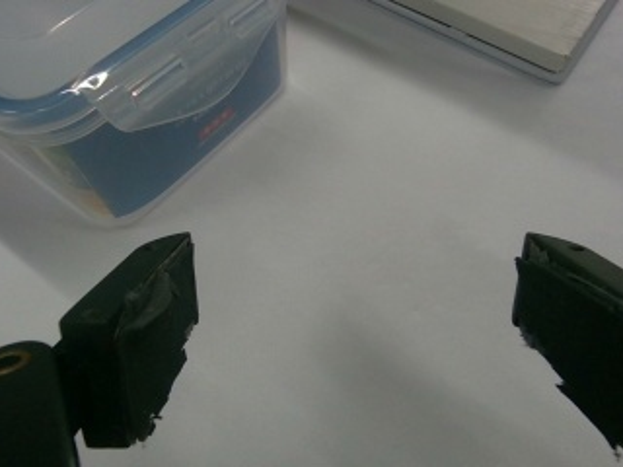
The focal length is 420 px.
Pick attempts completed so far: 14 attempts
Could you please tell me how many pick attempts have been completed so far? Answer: So far, 14 pick attempts have been completed.
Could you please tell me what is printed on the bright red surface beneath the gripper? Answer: The surface is plain white, not red.
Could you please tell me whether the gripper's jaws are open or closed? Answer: They are open.
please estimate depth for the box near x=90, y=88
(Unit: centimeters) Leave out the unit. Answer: 11.6
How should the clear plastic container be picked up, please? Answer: Grip it gently but firmly by its opposite sides, keeping it level and avoiding pulling on the lid's clip.
